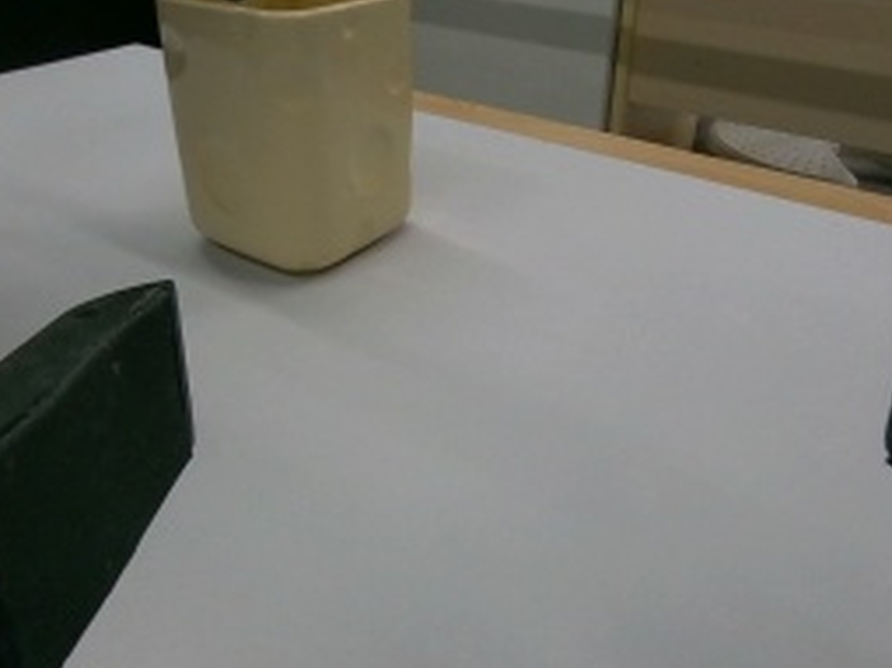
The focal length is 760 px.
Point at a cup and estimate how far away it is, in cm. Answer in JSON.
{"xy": [288, 113], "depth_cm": 28.0}
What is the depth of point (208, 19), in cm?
27.5
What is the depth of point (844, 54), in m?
1.315
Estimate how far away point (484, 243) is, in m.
0.352
